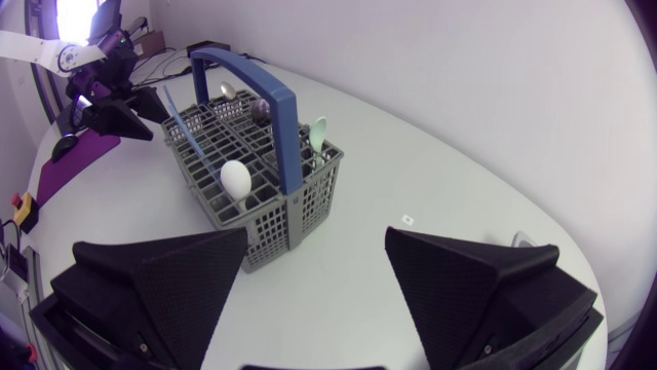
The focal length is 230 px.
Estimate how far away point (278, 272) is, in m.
0.266
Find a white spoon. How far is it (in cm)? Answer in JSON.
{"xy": [235, 179], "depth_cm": 18.3}
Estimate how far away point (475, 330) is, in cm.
4.0
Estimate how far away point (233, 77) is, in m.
0.675
